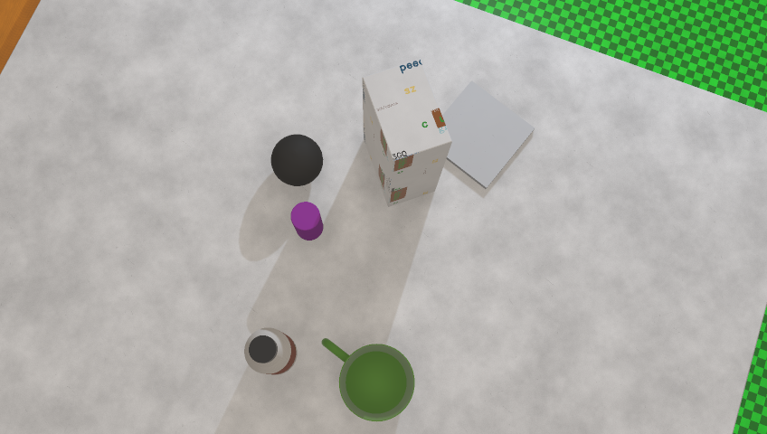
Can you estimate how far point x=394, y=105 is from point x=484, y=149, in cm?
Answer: 23.6 centimetres
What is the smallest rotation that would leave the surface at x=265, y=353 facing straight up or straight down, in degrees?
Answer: 0°
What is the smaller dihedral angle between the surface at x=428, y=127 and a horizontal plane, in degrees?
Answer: 0°
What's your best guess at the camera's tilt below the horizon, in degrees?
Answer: 77°
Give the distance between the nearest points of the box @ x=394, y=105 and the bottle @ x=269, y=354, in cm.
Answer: 21.0 centimetres
